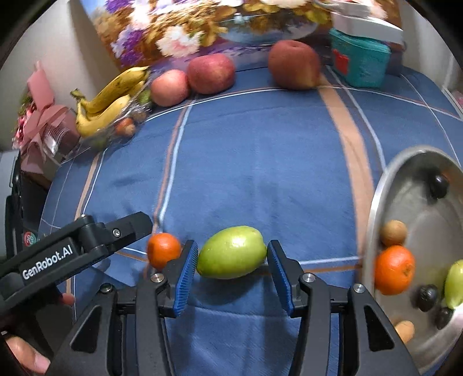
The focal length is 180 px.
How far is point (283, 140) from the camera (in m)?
0.171
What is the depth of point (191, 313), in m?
0.135
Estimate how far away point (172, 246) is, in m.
0.144
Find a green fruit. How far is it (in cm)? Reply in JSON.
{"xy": [231, 252], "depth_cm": 10.9}
